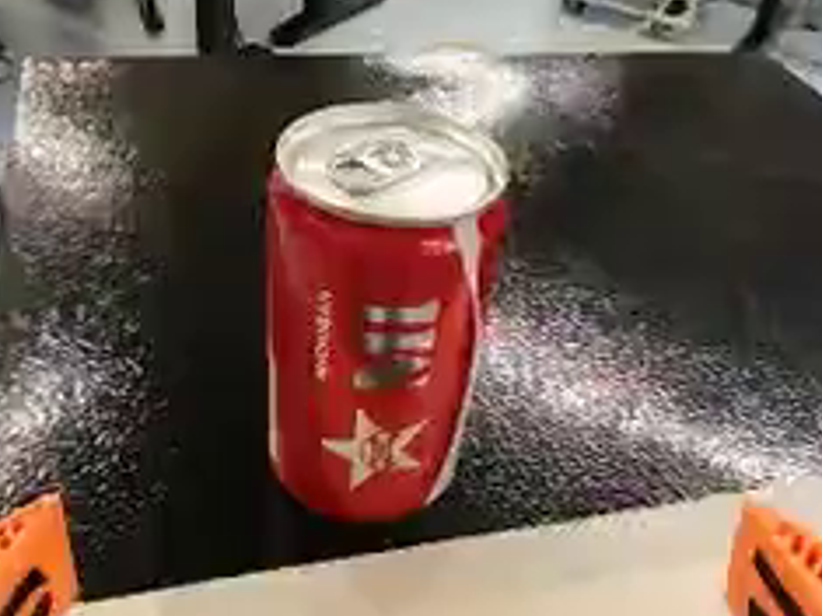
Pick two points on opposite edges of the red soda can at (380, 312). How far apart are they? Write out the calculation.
Physical size ~ 5.5 cm
Edges: (269, 305), (485, 320)
Size in pixels = sqrt((485 - 269)**2 + (320 - 305)**2) = 217 px
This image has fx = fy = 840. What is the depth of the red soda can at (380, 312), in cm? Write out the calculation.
Depth = focal length * physical size / size in pixels = 840 * 5.5 / 217 = 21.3 cm
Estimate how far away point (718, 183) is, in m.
0.419
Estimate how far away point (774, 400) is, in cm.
30.1
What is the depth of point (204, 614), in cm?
21.6
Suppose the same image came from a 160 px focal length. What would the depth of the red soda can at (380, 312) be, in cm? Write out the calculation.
Depth = focal length * physical size / size in pixels = 160 * 5.5 / 217 = 4.1 cm
